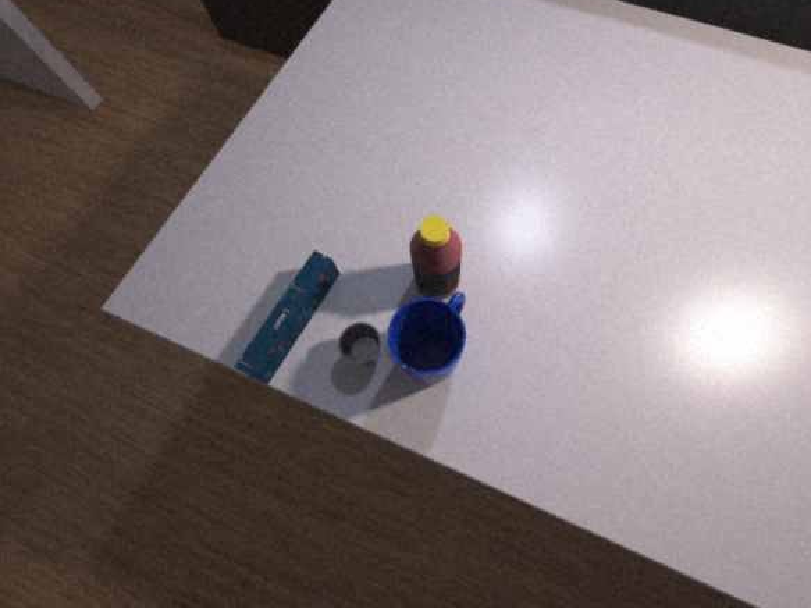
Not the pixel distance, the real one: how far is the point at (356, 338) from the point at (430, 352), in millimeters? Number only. 91
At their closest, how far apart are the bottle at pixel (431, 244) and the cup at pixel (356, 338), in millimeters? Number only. 75
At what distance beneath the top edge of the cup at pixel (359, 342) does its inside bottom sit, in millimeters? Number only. 35
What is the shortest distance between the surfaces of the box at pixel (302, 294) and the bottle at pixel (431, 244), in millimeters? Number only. 98
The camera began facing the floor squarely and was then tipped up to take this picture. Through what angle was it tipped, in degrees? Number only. 20
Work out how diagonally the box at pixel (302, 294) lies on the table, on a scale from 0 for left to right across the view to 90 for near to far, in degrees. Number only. 61
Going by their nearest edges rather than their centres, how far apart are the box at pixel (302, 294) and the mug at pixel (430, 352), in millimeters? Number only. 119
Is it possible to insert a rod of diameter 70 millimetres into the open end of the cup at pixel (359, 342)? no
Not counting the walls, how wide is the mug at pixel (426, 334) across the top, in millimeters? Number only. 73
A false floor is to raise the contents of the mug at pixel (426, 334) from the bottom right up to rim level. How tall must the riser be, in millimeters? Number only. 103
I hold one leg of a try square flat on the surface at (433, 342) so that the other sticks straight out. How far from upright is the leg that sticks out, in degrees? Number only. 1
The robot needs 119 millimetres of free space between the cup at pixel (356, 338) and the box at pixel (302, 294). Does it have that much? no
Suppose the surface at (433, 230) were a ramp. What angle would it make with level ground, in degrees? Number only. 0
